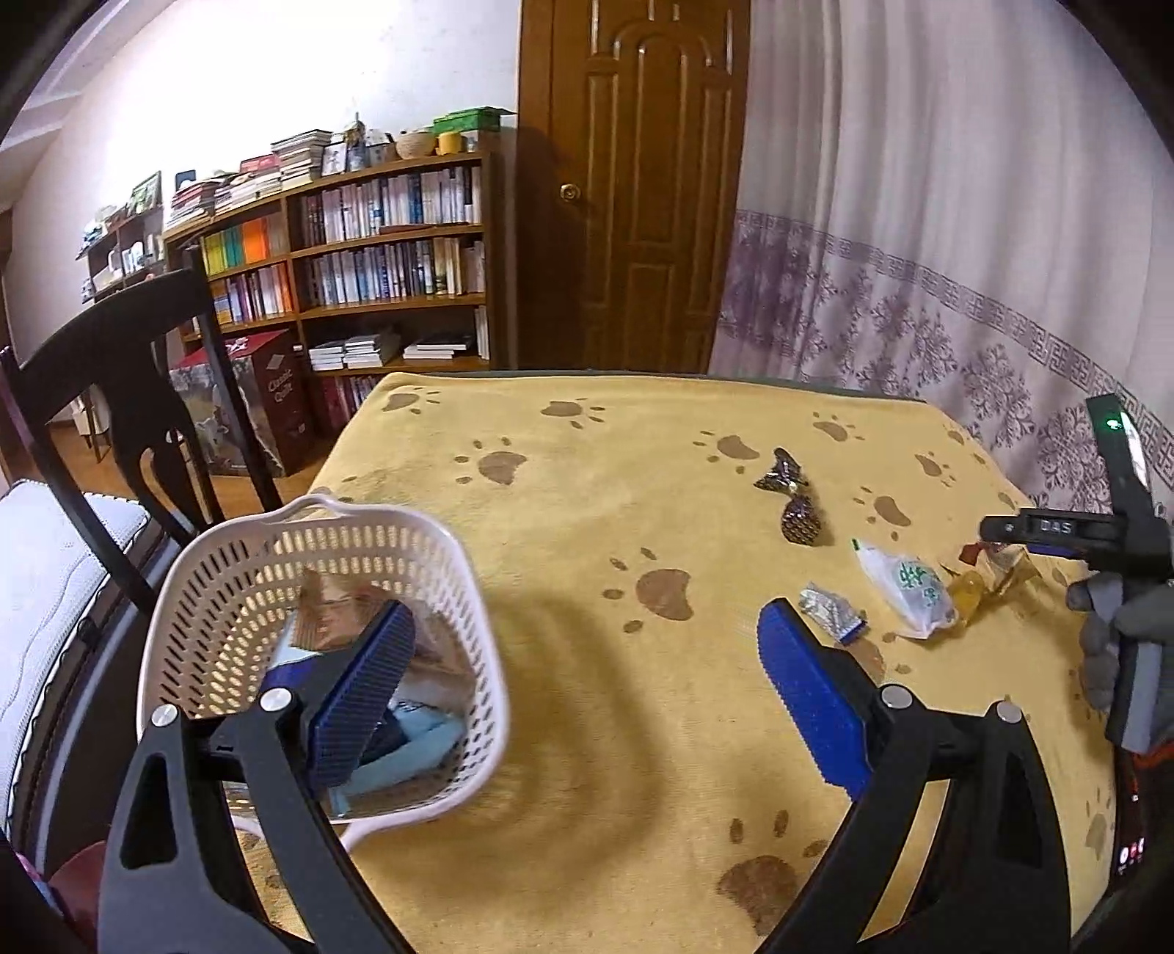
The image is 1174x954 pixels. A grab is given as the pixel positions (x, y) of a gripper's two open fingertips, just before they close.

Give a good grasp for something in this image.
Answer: [[807, 639], [845, 592]]

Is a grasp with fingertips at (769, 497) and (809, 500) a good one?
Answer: Yes

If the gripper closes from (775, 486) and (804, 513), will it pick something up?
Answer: No

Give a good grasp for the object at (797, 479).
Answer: [[745, 480], [812, 486]]

